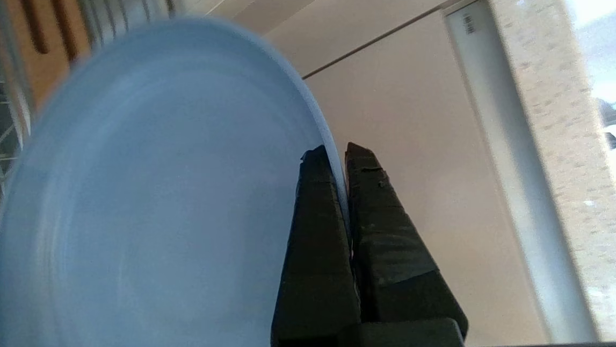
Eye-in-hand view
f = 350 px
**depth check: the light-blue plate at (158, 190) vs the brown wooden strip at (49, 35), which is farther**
The brown wooden strip is the more distant one.

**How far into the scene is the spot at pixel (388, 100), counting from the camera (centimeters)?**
The spot at pixel (388, 100) sits about 32.7 cm away.

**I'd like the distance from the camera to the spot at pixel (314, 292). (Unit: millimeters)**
Roughly 74 mm.

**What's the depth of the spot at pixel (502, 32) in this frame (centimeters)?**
The spot at pixel (502, 32) sits about 24.5 cm away.

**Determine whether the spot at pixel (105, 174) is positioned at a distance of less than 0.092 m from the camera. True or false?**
false

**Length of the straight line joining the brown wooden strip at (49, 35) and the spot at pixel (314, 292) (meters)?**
Just about 0.268 m.

